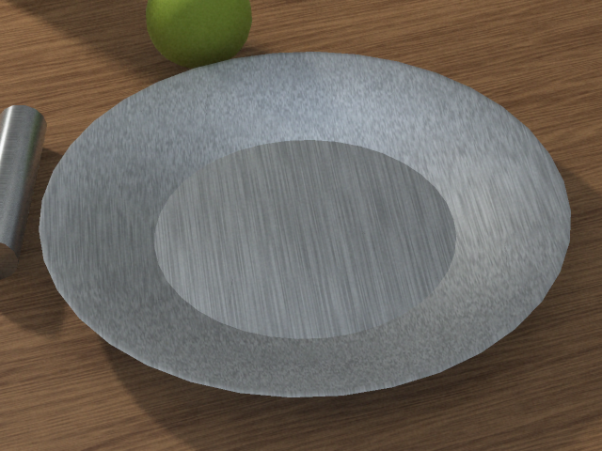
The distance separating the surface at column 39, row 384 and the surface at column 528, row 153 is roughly 28.2 cm.
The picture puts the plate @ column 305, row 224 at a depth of 92.7 cm.
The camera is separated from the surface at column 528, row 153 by 94.2 cm.
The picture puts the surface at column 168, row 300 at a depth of 88.2 cm.
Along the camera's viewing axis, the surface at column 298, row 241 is 91.8 cm out.
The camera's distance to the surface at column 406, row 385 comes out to 84.5 cm.
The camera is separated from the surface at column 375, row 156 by 96.9 cm.
